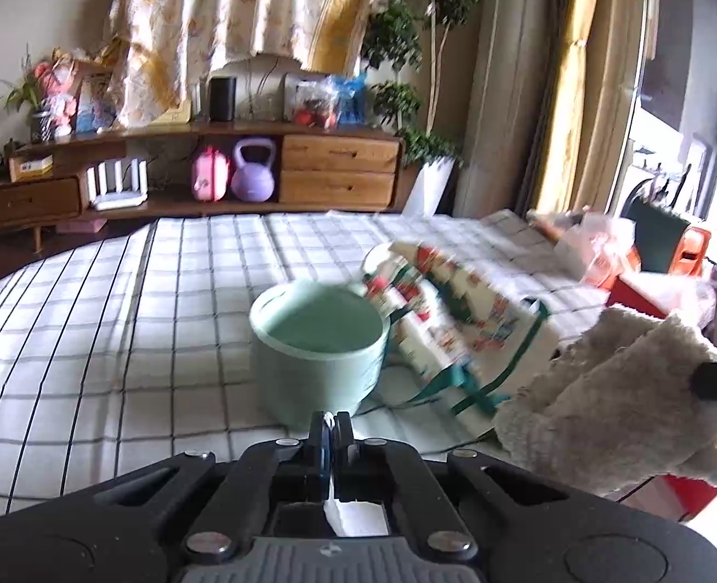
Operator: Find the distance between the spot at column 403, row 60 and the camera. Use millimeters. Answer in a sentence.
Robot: From the lens, the spot at column 403, row 60 is about 1667 millimeters away.
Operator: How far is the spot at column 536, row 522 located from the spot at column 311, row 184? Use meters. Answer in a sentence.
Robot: The direct distance between the spot at column 536, row 522 and the spot at column 311, row 184 works out to 1.717 meters.
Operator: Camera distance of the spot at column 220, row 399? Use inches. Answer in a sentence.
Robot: The distance between the lens and the spot at column 220, row 399 is 11.0 inches.
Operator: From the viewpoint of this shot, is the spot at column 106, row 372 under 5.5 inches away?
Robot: Nope
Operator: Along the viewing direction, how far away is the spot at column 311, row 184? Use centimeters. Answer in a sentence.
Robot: The spot at column 311, row 184 lies at roughly 168.9 centimeters from the camera.
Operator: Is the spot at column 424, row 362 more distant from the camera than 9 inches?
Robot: Yep
